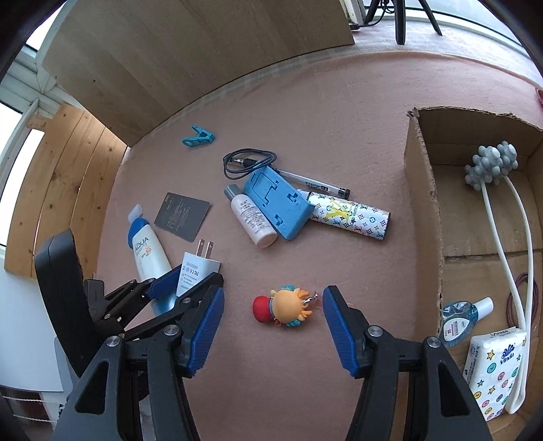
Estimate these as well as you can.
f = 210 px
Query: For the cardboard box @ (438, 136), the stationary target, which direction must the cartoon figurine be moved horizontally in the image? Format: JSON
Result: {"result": "right"}
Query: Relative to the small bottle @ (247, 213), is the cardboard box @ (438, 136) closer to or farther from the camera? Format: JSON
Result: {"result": "closer"}
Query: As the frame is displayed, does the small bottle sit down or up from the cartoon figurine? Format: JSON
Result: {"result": "up"}
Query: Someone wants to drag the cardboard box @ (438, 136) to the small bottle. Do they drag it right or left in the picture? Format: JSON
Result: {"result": "left"}
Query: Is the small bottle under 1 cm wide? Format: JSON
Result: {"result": false}
